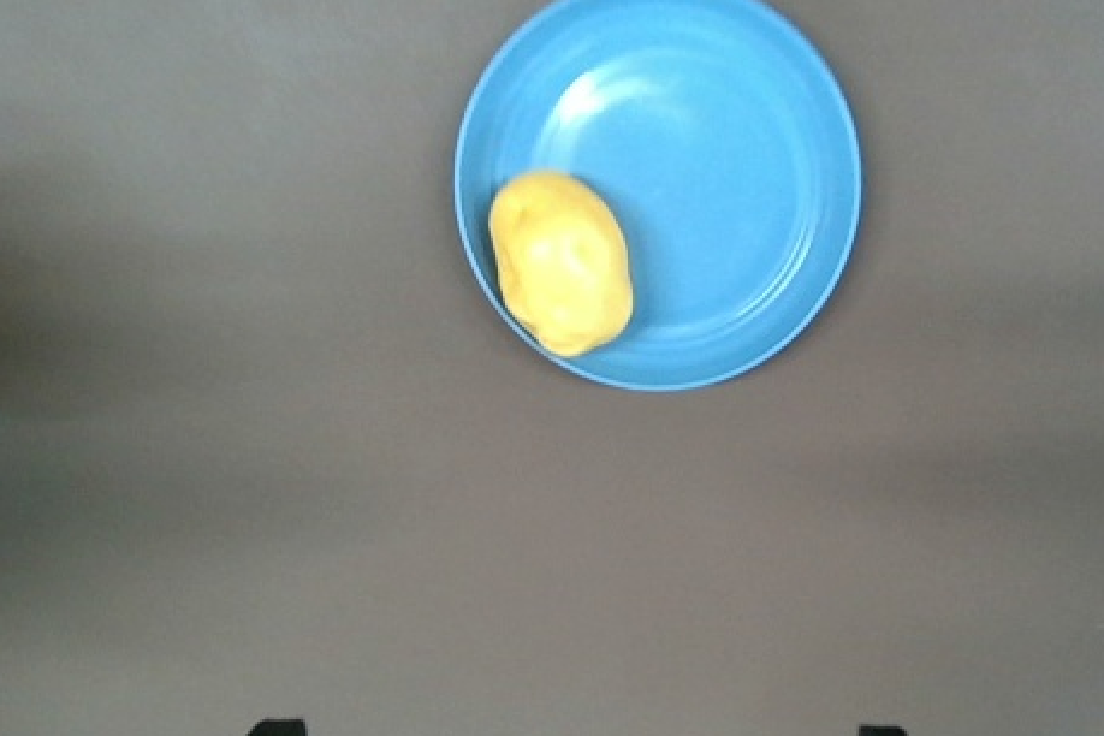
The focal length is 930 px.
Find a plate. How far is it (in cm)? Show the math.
Location: (744, 116)
Opposite edges: (453, 181), (862, 181)
Apparent size = 862 - 453 = 409 px
True size ≈ 20.0 cm
Distance from the camera = focal length * true size / apparent size = 930 * 20.0 / 409 = 45.5 cm
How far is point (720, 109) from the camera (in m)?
0.458
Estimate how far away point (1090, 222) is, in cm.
46.5
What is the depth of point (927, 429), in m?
0.502
